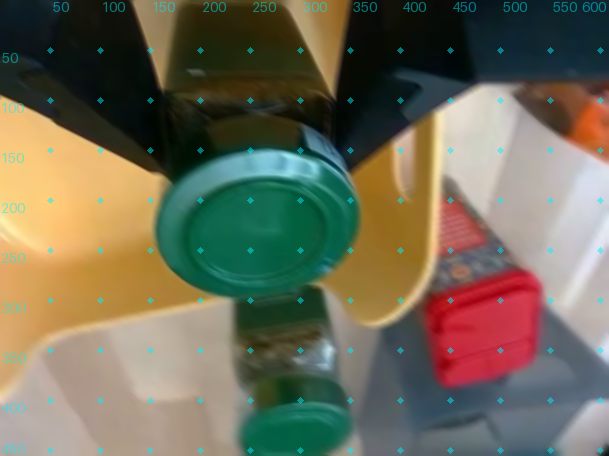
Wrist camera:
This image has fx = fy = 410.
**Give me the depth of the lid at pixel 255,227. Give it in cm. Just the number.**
8.3

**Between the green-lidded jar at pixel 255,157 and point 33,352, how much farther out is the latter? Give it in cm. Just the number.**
10.5

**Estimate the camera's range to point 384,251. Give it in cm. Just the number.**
17.3

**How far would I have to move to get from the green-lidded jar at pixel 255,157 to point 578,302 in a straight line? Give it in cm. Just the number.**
33.2

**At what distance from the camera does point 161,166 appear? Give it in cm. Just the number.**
9.9

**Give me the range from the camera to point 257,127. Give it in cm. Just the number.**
7.9

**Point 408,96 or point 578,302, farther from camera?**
point 578,302

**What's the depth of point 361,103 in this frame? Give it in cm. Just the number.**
7.5

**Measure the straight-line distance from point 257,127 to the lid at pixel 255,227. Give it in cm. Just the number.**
2.0

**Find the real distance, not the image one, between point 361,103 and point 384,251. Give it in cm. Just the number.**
10.5

